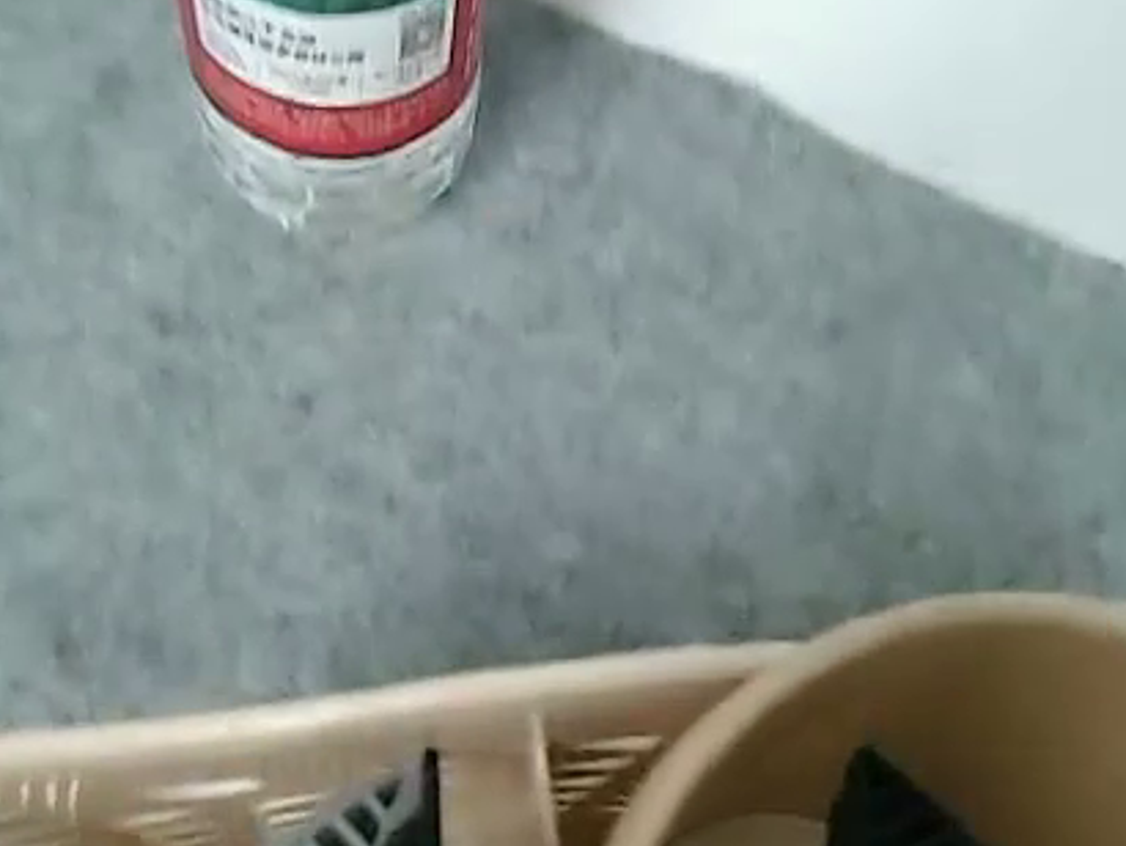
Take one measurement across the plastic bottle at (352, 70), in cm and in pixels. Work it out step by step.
Actual size ~ 5.5 cm
Endpoints: (190, 70), (479, 70)
Apparent size = 479 - 190 = 289 px
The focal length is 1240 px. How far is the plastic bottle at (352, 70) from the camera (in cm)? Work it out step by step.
Depth = focal length * actual size / apparent size = 1240 * 5.5 / 289 = 23.6 cm
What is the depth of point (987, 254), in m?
0.288
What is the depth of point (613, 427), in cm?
26.8
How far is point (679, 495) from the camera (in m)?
0.266
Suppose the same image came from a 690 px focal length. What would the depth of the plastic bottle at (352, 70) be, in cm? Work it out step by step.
Depth = focal length * actual size / apparent size = 690 * 5.5 / 289 = 13.1 cm
